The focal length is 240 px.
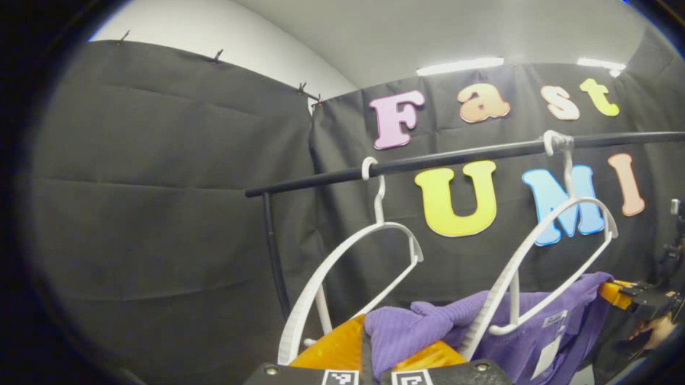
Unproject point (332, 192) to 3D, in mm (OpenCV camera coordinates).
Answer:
(-49, 0, 1110)

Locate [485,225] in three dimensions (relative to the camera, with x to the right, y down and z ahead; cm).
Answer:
(48.9, 13.3, 68.4)

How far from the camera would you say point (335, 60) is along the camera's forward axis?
234.4cm

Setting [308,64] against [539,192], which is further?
[308,64]

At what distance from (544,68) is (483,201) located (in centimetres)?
83.9

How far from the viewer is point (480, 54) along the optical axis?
5.993ft

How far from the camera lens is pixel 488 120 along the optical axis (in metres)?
0.77

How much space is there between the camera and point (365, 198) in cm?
105.2

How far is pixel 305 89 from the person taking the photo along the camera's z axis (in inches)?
55.59

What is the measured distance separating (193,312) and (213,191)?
1.685ft

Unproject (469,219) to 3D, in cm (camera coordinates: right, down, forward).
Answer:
(44.2, 10.9, 72.6)

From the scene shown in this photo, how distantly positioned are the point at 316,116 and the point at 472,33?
6.463ft

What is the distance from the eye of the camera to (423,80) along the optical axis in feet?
3.26

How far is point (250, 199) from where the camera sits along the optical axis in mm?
927

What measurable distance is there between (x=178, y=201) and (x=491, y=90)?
1.34 meters

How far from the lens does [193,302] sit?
0.59 meters

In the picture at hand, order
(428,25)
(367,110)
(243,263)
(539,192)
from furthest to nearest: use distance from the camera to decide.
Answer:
(428,25) → (367,110) → (243,263) → (539,192)

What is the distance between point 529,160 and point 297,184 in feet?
2.64

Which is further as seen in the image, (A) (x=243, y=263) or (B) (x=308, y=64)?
(B) (x=308, y=64)

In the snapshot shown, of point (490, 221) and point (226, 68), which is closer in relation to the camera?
point (490, 221)

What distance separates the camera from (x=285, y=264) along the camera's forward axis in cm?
96.3

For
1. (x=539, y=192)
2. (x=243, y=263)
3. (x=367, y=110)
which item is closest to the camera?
(x=539, y=192)

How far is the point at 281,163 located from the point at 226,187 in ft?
1.07
